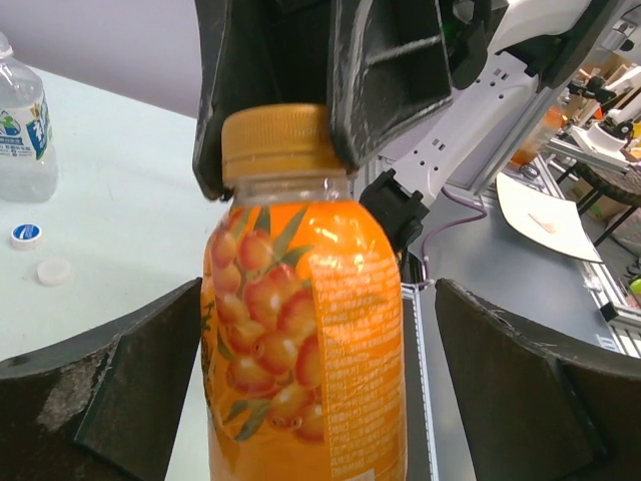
If a spotlight sweeping sideways lit the white cap at (53, 270) first and then the bottle at (300, 331), which way was it moving, left or right?
A: left
B: right
B
Does the white cap at (53, 270) sit sideways between the bottle at (300, 331) and the image's left edge?
A: yes
B: no
A
Adding atmospheric haze in post, where far objects fade toward gray, which of the white cap at (53, 270) or the bottle at (300, 331) would keep more of its original color?
A: the white cap
B: the bottle
B
